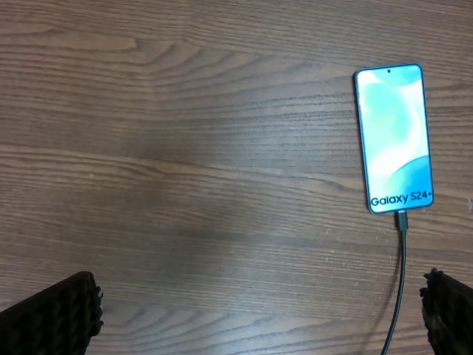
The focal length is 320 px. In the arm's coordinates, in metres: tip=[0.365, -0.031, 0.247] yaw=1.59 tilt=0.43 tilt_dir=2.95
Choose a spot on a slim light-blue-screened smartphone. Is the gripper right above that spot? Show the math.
Slim light-blue-screened smartphone: at (389, 86)
Where the gripper would land: (230, 199)
Gap right in the image ~ 0.169 m
Gap up in the image ~ 0.123 m
Image right, in the arm's axes = (cos(yaw), sin(yaw)) = (cos(1.59), sin(1.59)) = (-0.019, 1.000)
Image up, in the arm's axes = (-sin(yaw), cos(yaw)) = (-1.000, -0.019)
Move = gap right * image right + gap up * image up = 0.169 * (-0.019, 1.000) + 0.123 * (-1.000, -0.019) = (-0.126, 0.167) m
Goal = tip + move = (0.365, -0.031) + (-0.126, 0.167) = (0.239, 0.136) m
Length of the move = sqrt((-0.126)**2 + 0.167**2) = 0.209 m
Lined up (within 0.02 m)? 0.209 >= 0.02, so no
